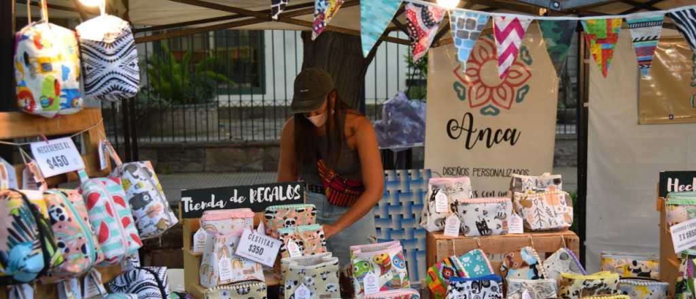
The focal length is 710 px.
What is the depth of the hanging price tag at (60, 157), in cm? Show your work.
Endpoints: (35, 161), (78, 150)
Real span ≈ 15.7 cm
Span in pixels = √((78 − 35)² + (161 − 150)²) = 44 px
Distance from the camera = focal length × real span ÷ span in pixels = 710 × 15.7 ÷ 44 = 253.3 cm
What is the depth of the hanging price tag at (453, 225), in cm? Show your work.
Endpoints: (452, 213), (452, 237)
Real span ≈ 12.1 cm
Span in pixels = 237 − 213 = 24 px
Distance from the camera = focal length × real span ÷ span in pixels = 710 × 12.1 ÷ 24 = 358.0 cm
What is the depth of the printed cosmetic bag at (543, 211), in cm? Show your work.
Endpoints: (515, 210), (573, 208)
Real span ≈ 30.4 cm
Span in pixels = √((573 − 515)² + (210 − 208)²) = 58 px
Distance from the camera = focal length × real span ÷ span in pixels = 710 × 30.4 ÷ 58 = 372.1 cm
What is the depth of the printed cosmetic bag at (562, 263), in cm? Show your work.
Endpoints: (544, 275), (583, 267)
Real span ≈ 19.6 cm
Span in pixels = √((583 − 544)² + (275 − 267)²) = 40 px
Distance from the camera = focal length × real span ÷ span in pixels = 710 × 19.6 ÷ 40 = 347.9 cm
